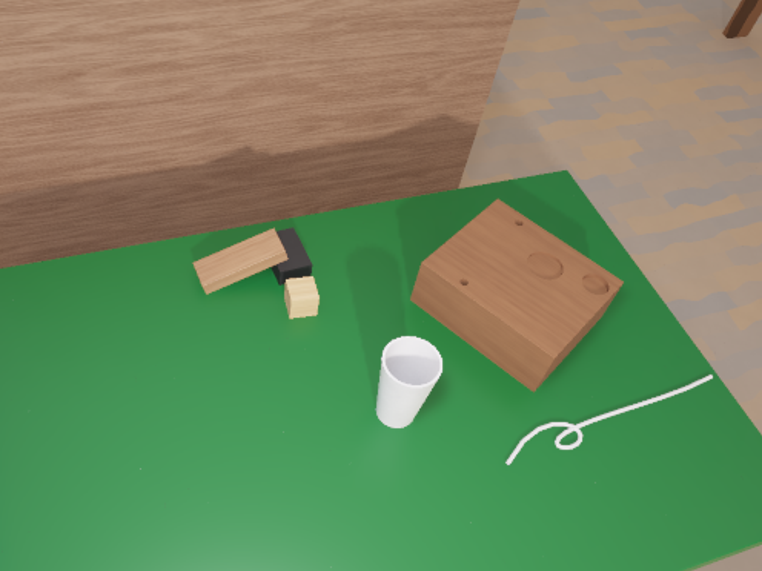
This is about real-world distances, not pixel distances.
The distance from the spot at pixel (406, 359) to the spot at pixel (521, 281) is 202 millimetres.
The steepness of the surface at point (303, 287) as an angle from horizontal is 0 degrees.
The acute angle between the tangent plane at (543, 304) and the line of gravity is 90 degrees.
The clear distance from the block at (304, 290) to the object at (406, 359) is 143 millimetres.
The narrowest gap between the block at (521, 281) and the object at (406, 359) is 119 millimetres.
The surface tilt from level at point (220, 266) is 16 degrees.
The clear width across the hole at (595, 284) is 36 millimetres.
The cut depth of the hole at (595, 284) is 8 millimetres.
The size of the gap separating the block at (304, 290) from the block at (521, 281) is 133 millimetres.
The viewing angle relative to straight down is 41 degrees.
